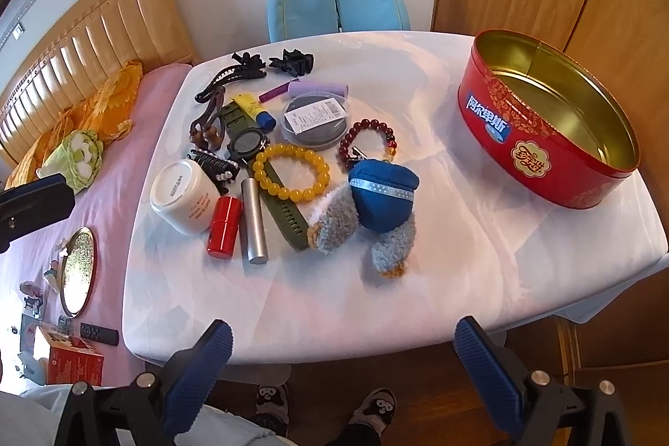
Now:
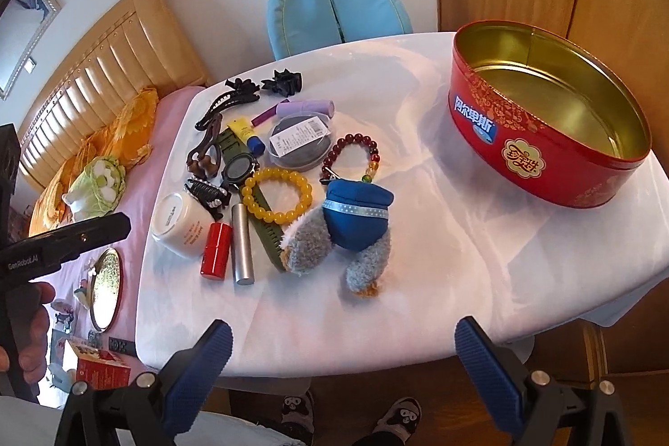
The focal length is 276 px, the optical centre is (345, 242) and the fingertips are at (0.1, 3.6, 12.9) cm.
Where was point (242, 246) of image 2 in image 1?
[255, 222]
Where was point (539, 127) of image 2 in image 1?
[550, 133]
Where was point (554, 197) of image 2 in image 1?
[554, 197]
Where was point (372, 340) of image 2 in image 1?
[394, 322]
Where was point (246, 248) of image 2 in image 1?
[259, 225]
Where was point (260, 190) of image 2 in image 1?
[271, 166]
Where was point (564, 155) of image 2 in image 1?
[569, 160]
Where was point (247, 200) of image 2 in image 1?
[259, 175]
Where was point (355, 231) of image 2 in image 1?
[385, 211]
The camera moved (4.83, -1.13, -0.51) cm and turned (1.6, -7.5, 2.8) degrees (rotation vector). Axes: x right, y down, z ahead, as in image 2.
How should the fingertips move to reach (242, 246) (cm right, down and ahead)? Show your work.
In image 1: (255, 222)
Lens distortion: small
Corrected for the turn = (255, 222) rotated by (-1.6, 7.5, -2.8) degrees = (293, 234)
Shift in x = 293 − 242 = 51 px
Pixels from centre = 293 − 345 = -52 px
Depth = (focal length × move right − pixels from centre × move ahead) ÷ shift = (276 × 4.83 − (-52) × (-0.51)) ÷ 51 = (1333.08 − 26.52) ÷ 51 = 1306.56 ÷ 51 = 25.6 cm
Right of the camera ≈ -10.0 cm
Down from the camera ≈ 0.4 cm
Offset = (right, down, depth) − fingertips = (-10.0, 0.4, 25.6) − (0.1, 3.6, 12.9) = (-10.1, -3.2, 12.7) cm
Between the fingers? no
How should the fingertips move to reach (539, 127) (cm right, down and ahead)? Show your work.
In image 1: (550, 133)
Lens distortion: too large to triangulate
Depth by eye ≈ 16.5 cm
Right of the camera ≈ 15.4 cm
Down from the camera ≈ -9.2 cm
Offset = (right, down, depth) − fingertips = (15.4, -9.2, 16.5) − (0.1, 3.6, 12.9) = (15.3, -12.8, 3.6) cm
Between the fingers? no
